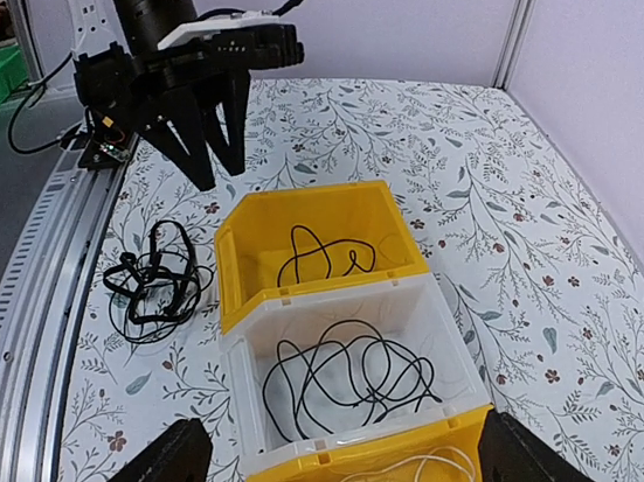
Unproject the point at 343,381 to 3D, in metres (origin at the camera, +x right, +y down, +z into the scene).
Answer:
(0.018, 0.123, 0.335)

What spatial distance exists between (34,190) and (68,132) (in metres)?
0.15

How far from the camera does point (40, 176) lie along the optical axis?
1.644ft

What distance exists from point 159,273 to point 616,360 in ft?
1.67

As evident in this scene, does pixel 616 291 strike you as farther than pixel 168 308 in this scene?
Yes

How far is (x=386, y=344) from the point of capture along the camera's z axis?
352 mm

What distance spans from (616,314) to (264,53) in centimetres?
47.7

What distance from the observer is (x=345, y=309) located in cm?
31.5

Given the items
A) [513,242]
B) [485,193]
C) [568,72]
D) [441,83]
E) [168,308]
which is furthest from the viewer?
[441,83]

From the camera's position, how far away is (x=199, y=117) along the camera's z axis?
0.806 ft

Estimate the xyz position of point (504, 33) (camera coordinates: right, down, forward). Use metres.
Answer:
(0.393, -0.453, 0.723)

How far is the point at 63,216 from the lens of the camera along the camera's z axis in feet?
1.47

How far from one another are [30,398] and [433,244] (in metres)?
0.46

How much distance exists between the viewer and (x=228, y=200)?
483 millimetres

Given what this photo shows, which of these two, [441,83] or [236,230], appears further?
[441,83]

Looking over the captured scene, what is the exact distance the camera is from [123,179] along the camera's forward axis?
50.7cm

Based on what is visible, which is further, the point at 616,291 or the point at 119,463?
the point at 616,291

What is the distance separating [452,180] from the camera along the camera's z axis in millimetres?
534

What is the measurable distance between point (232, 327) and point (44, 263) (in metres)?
0.27

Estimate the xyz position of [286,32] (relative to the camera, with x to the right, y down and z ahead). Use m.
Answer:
(-0.019, -0.111, 0.192)

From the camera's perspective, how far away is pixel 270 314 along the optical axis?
297 millimetres

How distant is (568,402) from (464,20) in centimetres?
72.9

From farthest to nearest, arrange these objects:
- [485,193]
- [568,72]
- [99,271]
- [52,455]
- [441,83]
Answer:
1. [441,83]
2. [568,72]
3. [485,193]
4. [99,271]
5. [52,455]
